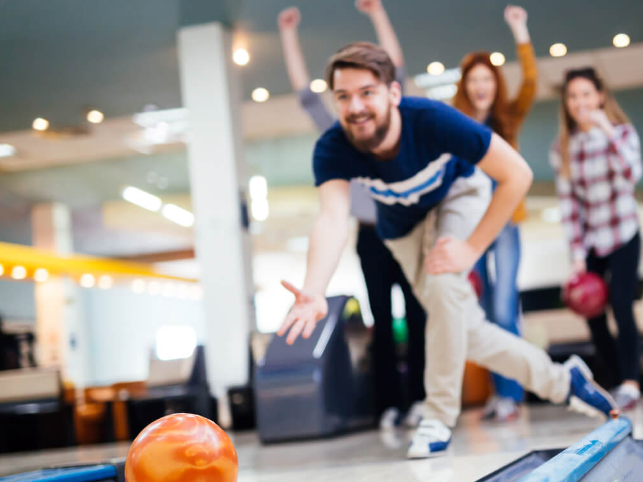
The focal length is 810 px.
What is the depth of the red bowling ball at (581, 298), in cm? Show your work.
Edges: (585, 271), (585, 318)
Real size ≈ 20.3 cm
Size in the image = 318 - 271 = 47 px
Distance = focal length · real size / size in the image = 810 · 20.3 / 47 = 349.9 cm
